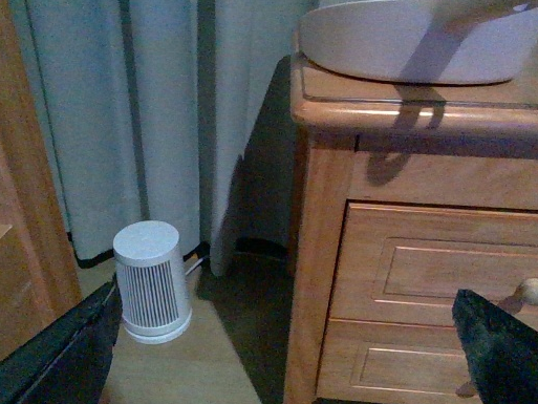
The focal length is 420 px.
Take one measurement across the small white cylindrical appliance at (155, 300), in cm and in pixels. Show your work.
True size: about 22.9 cm
Endpoints: (144, 222), (161, 343)
Apparent size = sqrt((161 - 144)^2 + (343 - 222)^2) = 122 px
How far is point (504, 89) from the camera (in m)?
0.349
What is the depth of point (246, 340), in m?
0.776
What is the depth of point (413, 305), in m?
0.437
